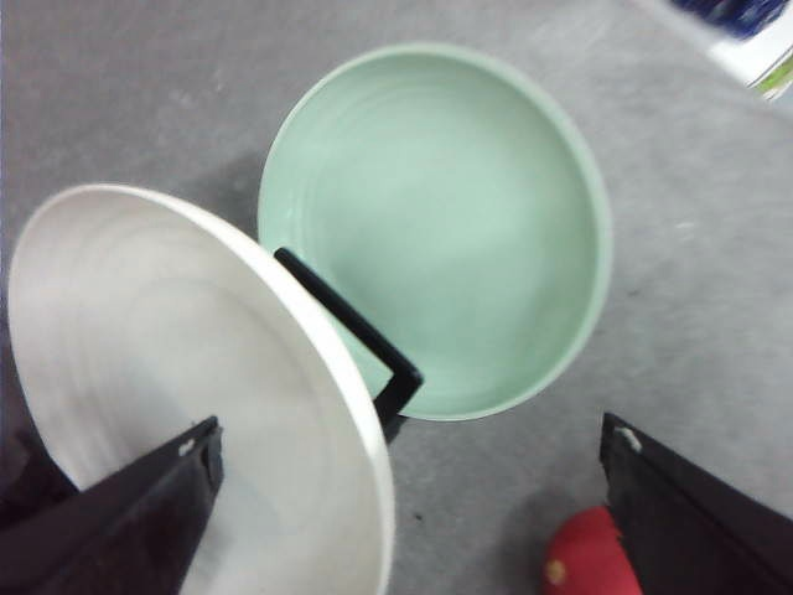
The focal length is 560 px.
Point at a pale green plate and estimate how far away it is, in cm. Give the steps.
Position in the image: (430, 182)
Edge pixels: (328, 76), (567, 364)
Apparent span = √((567 − 328)² + (364 − 76)²) = 374 px
Physical span ≈ 20.3 cm
Distance = focal length × physical span / apparent span = 560 × 20.3 / 374 = 30.4 cm
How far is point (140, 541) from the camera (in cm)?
9.1
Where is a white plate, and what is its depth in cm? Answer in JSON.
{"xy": [155, 322], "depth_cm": 25.9}
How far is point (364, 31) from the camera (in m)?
0.510
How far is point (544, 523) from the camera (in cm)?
38.2
